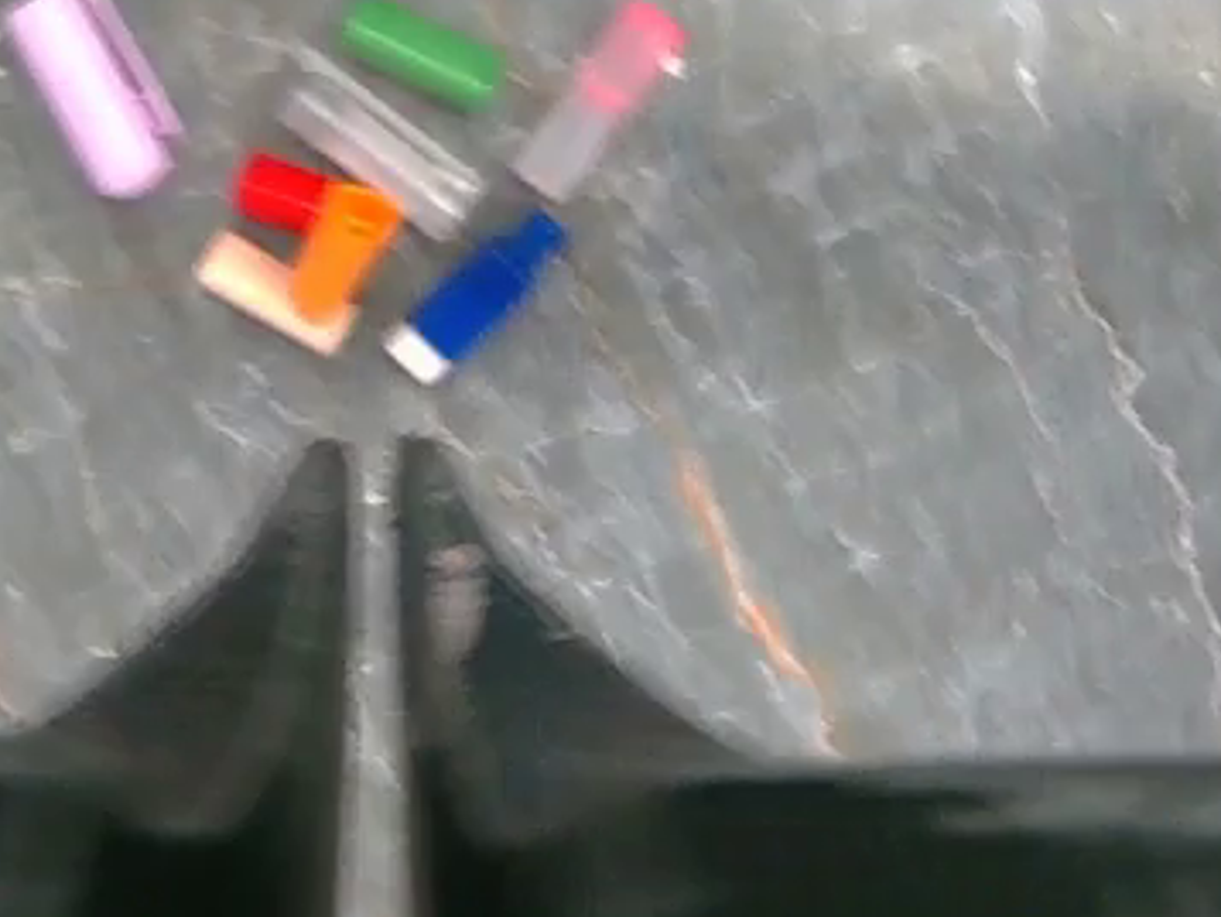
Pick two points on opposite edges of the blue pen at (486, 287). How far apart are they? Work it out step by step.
Actual size ≈ 4.1 cm
Edge pixels: (404, 370), (554, 220)
Size in the image = √((554 - 404)² + (370 - 220)²) = 212 px
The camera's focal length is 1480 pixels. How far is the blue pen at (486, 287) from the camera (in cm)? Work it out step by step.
Distance from the camera = focal length · actual size / size in the image = 1480 · 4.1 / 212 = 28.6 cm
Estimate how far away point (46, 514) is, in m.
0.316
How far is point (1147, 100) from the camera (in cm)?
26.8
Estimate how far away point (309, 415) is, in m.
0.304
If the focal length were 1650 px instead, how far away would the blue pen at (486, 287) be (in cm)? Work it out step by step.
Distance from the camera = focal length · actual size / size in the image = 1650 · 4.1 / 212 = 31.9 cm
